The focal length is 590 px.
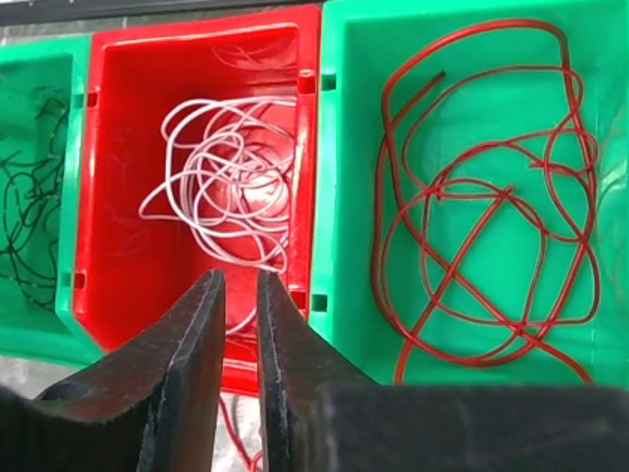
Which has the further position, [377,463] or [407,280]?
[407,280]

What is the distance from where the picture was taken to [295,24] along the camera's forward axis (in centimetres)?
24.5

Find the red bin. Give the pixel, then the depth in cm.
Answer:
(123, 124), 28.9 cm

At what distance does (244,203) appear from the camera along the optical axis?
1.083 feet

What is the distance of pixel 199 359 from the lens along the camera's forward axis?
9.8 centimetres

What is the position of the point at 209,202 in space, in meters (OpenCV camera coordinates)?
(-0.059, -0.019, 0.326)

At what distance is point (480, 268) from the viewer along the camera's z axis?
290mm

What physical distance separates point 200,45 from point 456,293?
0.17m

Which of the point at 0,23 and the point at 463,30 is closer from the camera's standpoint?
the point at 463,30

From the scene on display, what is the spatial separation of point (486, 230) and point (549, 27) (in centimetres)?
9.9

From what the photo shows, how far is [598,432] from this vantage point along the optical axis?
34mm

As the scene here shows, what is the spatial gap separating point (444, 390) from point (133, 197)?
28.5 cm

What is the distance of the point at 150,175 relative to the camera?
0.31 m

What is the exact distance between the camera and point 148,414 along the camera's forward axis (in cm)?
6.3

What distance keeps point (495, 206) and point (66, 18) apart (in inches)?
11.36

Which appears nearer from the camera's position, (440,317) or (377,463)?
(377,463)

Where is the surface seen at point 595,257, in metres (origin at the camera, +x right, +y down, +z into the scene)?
(0.123, 0.009, 0.269)

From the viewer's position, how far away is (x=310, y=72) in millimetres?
242
